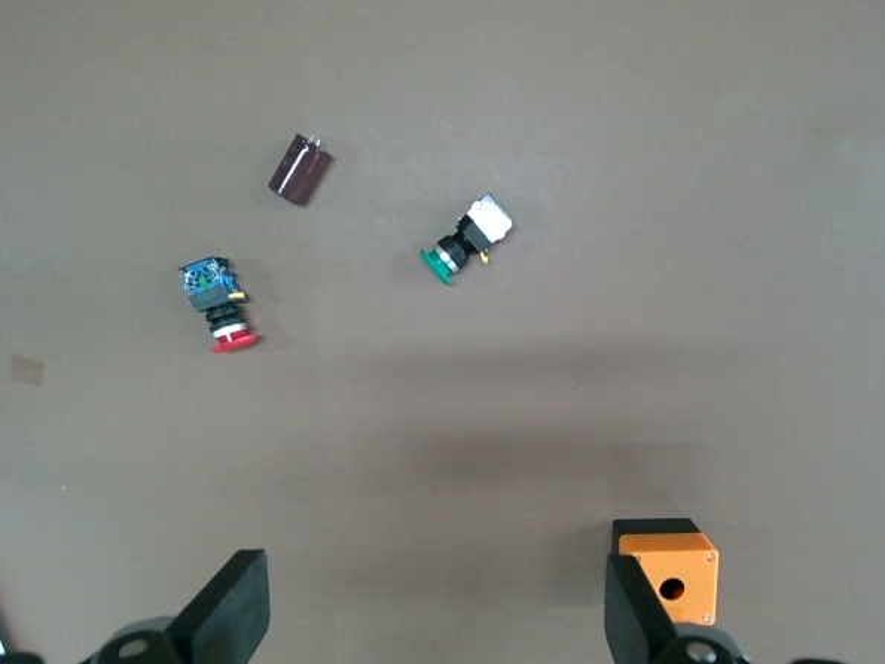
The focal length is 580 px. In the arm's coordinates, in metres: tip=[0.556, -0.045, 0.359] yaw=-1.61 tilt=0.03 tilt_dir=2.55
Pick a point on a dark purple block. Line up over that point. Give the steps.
Dark purple block: pixel (298, 168)
Spot straight below the gripper: (469, 367)
Error right in the picture: about -0.139 m
Error up in the picture: about 0.169 m
Picture right, in the arm's axes = (cos(yaw), sin(yaw)) = (cos(-1.61), sin(-1.61)) = (-0.039, -0.999)
Picture up, in the arm's axes = (-sin(yaw), cos(yaw)) = (0.999, -0.039)
Move = error right * picture right + error up * picture up = -0.139 * (-0.039, -0.999) + 0.169 * (0.999, -0.039) = (0.174, 0.132) m
New position = tip + move = (0.556, -0.045) + (0.174, 0.132) = (0.730, 0.087) m
Length of the move = sqrt(0.174^2 + 0.132^2) = 0.218 m
Lined up before moving (within 0.02 m)? 0.218 >= 0.02, so no
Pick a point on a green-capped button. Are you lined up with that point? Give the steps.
Green-capped button: pixel (463, 241)
Spot straight below the gripper: (469, 367)
Error right in the picture: about -0.004 m
Error up in the picture: about 0.109 m
Picture right, in the arm's axes = (cos(yaw), sin(yaw)) = (cos(-1.61), sin(-1.61)) = (-0.039, -0.999)
Picture up, in the arm's axes = (-sin(yaw), cos(yaw)) = (0.999, -0.039)
Move = error right * picture right + error up * picture up = -0.004 * (-0.039, -0.999) + 0.109 * (0.999, -0.039) = (0.109, 0.000) m
New position = tip + move = (0.556, -0.045) + (0.109, 0.000) = (0.665, -0.045) m
Length of the move = sqrt(0.109^2 + 0.000^2) = 0.109 m
Lined up (within 0.02 m)? 0.109 >= 0.02, so no
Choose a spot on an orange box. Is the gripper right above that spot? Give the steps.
Orange box: pixel (668, 570)
Spot straight below the gripper: (469, 367)
Error right in the picture: about 0.169 m
Error up in the picture: about -0.170 m
Picture right, in the arm's axes = (cos(yaw), sin(yaw)) = (cos(-1.61), sin(-1.61)) = (-0.039, -0.999)
Picture up, in the arm's axes = (-sin(yaw), cos(yaw)) = (0.999, -0.039)
Move = error right * picture right + error up * picture up = 0.169 * (-0.039, -0.999) + (-0.170) * (0.999, -0.039) = (-0.176, -0.162) m
New position = tip + move = (0.556, -0.045) + (-0.176, -0.162) = (0.380, -0.207) m
Length of the move = sqrt((-0.176)^2 + (-0.162)^2) = 0.239 m
Lined up (within 0.02 m)? 0.239 >= 0.02, so no
